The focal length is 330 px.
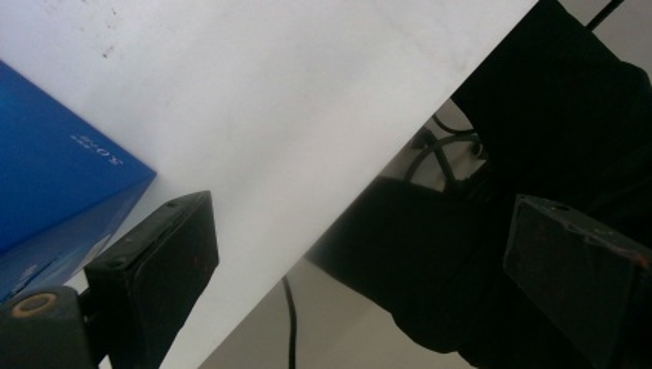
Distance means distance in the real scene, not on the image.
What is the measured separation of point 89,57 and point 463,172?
0.95 metres

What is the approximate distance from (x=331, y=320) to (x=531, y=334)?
0.75 meters

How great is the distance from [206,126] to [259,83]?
5.0cm

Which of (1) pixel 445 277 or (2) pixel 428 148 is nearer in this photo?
(1) pixel 445 277

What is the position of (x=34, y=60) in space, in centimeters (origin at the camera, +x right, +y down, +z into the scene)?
(-19.9, -8.5, 22.6)

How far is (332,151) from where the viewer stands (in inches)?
10.37

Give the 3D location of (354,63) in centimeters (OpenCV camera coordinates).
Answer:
(2.1, -9.1, 25.0)

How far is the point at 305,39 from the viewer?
0.24 m

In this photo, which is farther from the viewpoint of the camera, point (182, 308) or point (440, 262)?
point (440, 262)

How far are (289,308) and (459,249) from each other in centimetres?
71.0

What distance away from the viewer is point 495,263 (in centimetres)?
39.7

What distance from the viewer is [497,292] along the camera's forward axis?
386 millimetres

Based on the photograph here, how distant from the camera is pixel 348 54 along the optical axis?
24.8 centimetres

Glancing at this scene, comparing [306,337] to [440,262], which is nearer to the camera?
[440,262]

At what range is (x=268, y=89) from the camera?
0.810ft

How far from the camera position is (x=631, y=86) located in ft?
1.22

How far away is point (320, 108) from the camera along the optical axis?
0.835 feet

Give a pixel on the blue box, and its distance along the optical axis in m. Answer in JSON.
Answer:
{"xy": [53, 191], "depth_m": 0.161}
